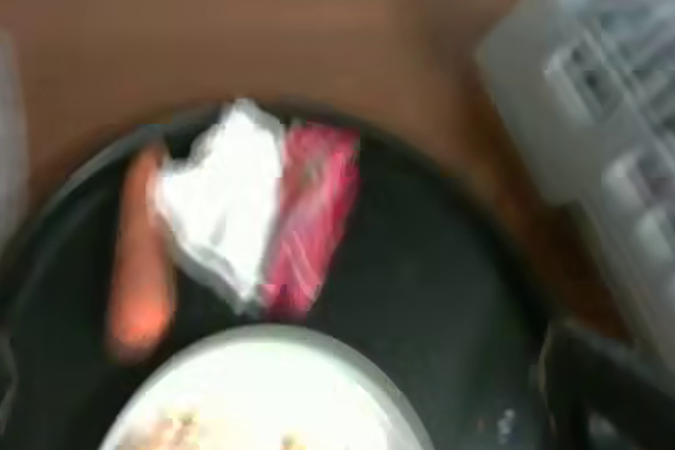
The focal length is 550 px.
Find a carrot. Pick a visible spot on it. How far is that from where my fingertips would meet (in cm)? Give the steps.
Where the fingertips would meet: at (275, 350), depth ≈ 9.5 cm
Carrot: at (141, 273), depth ≈ 31.2 cm
Ahead = object depth - fingertip depth = 31.2 - 9.5 = 21.7 cm
Right of the fingertips ≈ -7.9 cm
Down from the fingertips ≈ 3.2 cm
Total distance = √(ahead² + right² + down²) = √(21.7² + (-7.9)² + 3.2²) = 23.3 cm
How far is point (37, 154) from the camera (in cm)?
36.9
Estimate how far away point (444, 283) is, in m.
0.382
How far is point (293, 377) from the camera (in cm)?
31.7
